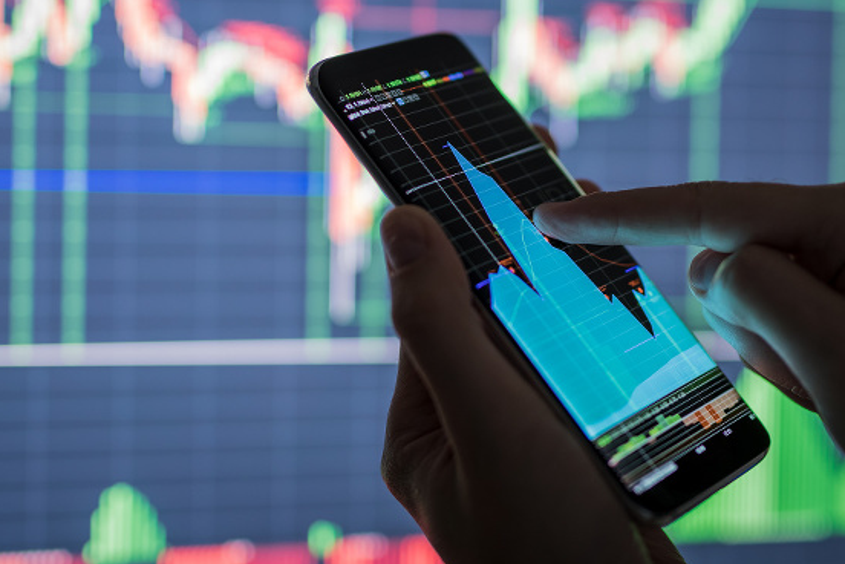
Operator: How much more depth does point [117, 135] have than point [590, 388] in inches? Format: JSON
Robot: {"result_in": 4.2}
Operator: How much more depth does the smartphone located at [538, 275] have than point [502, 498] in inches? Format: JSON
Robot: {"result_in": 1.6}
Operator: how far away is point [518, 327] from the camera in this shot
Answer in inches. Format: JSON
Robot: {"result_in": 9.5}
Operator: I'm wondering how far the smartphone located at [538, 275] is from point [518, 327]. Answer in inches. Format: JSON
Robot: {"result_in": 0.7}
